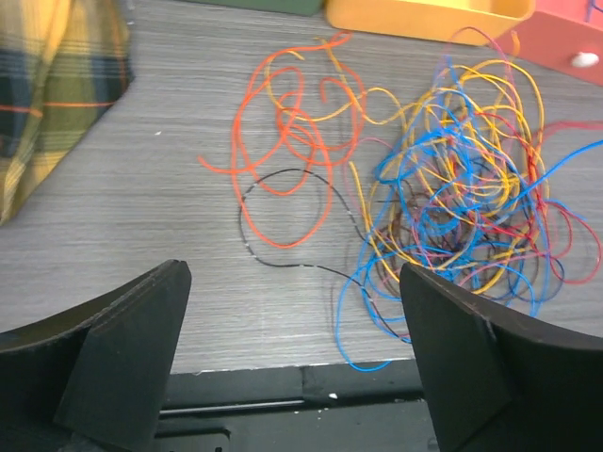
<question>Does the direction the gripper faces take it within 5 cm of the yellow tray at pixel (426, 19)? (Y/N)</question>
<answer>N.</answer>
<question>What forward distance along the gripper's pointing direction separates the fingertips from the yellow tray? Measure in cm. Digits only.</question>
<answer>28.0</answer>
